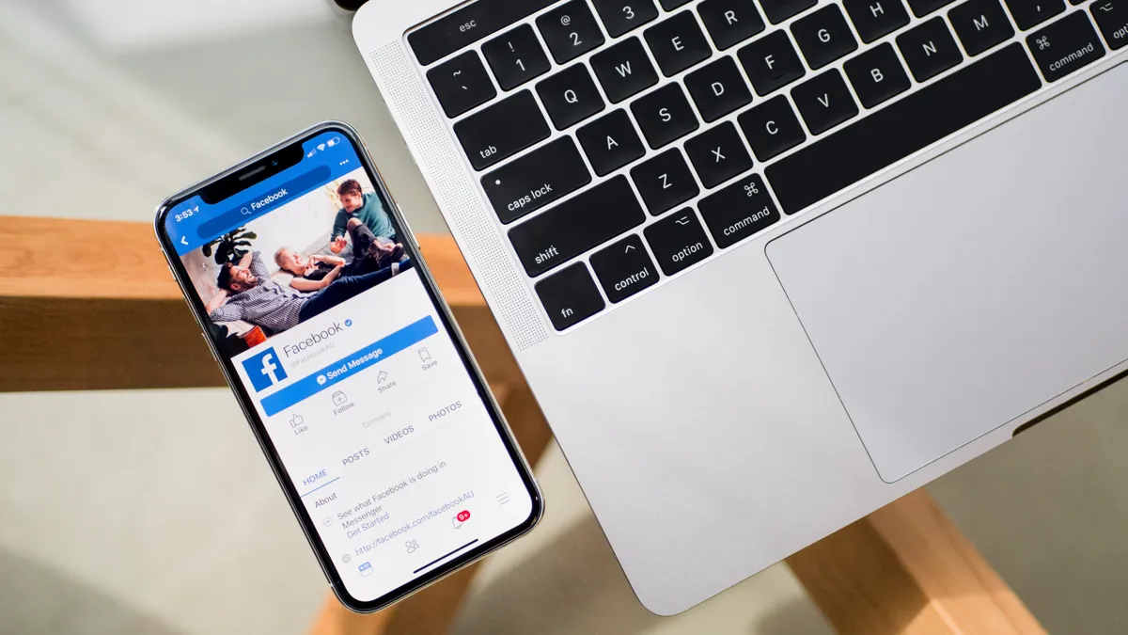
1. Looking at the picture, what's the actual width of the fn key near (x=570, y=296)? Tell me briefly.
Looks like 1.7 centimeters.
2. Looking at the picture, what's the actual width of the smartphone? Tell me briefly.
Something like 7.5 centimeters.
3. Please estimate the real-world length of the smartphone, taking its longest visible dimension. Tell me briefly.
Somewhere around 15.0 centimeters.
4. what length is the shift key near (x=576, y=225)
Tell me briefly.
I'd say 3.9 centimeters.
5. What's the z-distance of the smartphone from the camera? Tell me briefly.
Around 27.2 centimeters.
